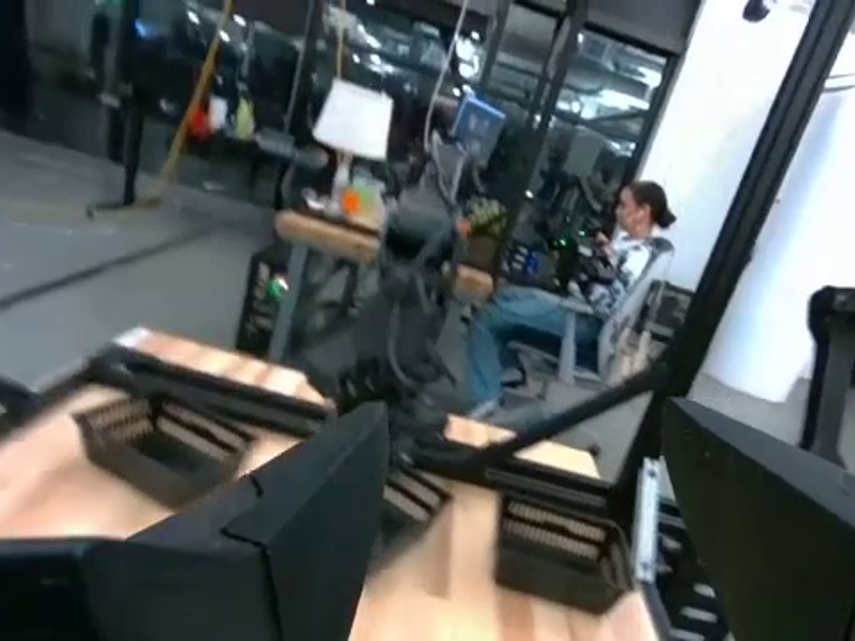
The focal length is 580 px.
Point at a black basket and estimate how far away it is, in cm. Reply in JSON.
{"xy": [563, 552], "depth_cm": 67.8}
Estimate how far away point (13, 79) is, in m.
4.581
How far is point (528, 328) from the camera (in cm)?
261.9
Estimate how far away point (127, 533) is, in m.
0.538
